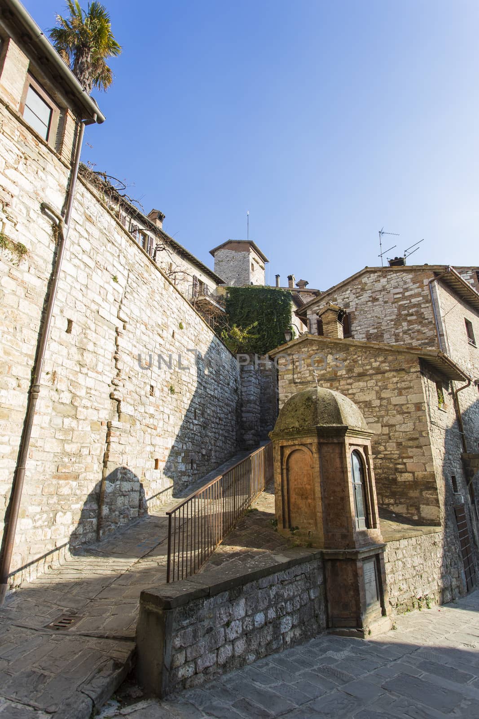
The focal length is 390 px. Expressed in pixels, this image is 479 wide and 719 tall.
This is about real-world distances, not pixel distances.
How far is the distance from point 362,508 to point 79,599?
4.56m

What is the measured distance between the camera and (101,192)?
12.9 meters

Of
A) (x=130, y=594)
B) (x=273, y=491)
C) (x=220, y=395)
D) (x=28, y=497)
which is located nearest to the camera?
(x=130, y=594)

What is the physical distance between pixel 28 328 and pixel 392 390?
28.8ft

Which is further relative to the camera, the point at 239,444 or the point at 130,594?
the point at 239,444

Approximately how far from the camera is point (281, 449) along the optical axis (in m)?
7.16

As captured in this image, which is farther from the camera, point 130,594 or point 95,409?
point 95,409

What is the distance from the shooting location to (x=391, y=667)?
4.84 meters

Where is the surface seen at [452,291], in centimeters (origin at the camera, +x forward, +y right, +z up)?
(1659, 896, 284)

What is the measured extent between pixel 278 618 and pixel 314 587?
1043mm

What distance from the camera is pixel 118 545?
6.85m

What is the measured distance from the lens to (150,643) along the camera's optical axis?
3559 millimetres

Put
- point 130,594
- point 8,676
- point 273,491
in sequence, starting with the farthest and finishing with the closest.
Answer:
point 273,491, point 130,594, point 8,676

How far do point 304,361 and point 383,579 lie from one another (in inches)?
266

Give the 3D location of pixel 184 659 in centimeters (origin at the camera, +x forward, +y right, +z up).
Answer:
(369, -51, -280)

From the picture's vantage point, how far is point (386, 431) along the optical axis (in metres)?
10.5

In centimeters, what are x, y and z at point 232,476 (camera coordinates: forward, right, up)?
(773, -13, -228)

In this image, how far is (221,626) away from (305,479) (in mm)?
2976

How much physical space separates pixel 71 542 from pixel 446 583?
28.2 ft

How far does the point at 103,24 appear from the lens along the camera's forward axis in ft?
36.9

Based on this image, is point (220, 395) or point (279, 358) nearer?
point (279, 358)

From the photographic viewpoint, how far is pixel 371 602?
6.29 m

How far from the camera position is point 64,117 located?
7406 mm
